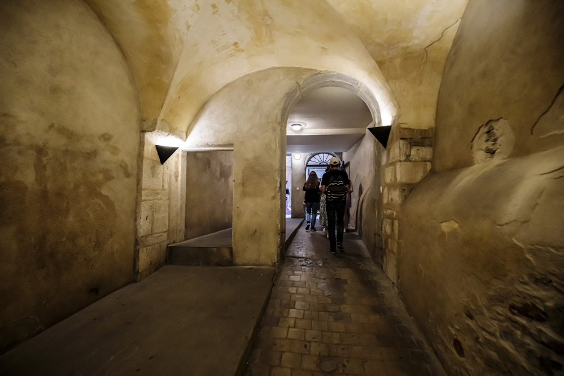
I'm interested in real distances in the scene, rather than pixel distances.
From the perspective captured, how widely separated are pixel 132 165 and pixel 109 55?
1.35 meters

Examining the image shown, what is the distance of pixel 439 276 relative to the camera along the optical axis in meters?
1.67

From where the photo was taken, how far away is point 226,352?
1667 millimetres

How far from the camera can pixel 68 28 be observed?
2.09 m

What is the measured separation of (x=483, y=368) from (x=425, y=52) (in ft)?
9.42

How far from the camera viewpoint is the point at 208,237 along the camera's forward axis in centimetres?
458

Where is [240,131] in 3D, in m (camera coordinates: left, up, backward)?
(0.73, 0.99, -3.62)

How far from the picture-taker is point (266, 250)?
139 inches

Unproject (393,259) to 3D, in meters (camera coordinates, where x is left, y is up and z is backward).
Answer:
(-1.48, -0.96, -2.74)

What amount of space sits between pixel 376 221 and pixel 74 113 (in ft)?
14.4

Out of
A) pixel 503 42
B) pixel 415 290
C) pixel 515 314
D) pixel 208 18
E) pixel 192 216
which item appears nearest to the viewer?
pixel 515 314

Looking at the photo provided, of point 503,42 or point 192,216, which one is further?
point 192,216

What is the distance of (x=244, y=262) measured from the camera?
354 cm

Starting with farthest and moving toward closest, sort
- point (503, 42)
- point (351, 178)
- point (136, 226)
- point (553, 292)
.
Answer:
1. point (351, 178)
2. point (136, 226)
3. point (503, 42)
4. point (553, 292)

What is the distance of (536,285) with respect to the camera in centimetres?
95

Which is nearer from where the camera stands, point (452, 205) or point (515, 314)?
point (515, 314)

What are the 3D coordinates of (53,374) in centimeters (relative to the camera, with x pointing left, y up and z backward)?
(162, -132, -147)

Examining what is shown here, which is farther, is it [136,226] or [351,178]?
[351,178]

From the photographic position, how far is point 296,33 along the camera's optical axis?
276 centimetres

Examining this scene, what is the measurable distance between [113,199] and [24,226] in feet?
2.81

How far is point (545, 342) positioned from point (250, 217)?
316cm

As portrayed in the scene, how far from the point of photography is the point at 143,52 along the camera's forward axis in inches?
103

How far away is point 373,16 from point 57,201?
12.3 ft
